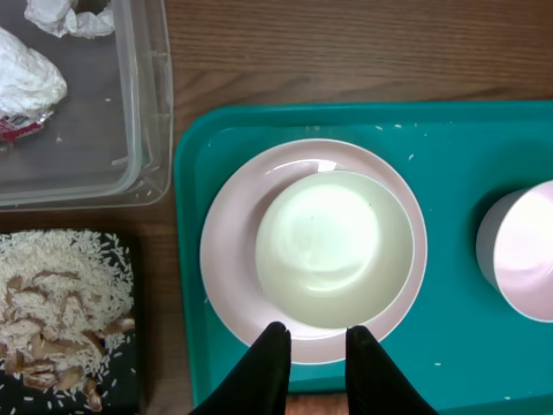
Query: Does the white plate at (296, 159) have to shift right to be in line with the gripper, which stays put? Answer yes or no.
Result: yes
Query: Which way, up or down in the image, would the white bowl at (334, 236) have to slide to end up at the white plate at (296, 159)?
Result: up
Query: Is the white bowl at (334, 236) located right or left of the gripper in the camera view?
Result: right
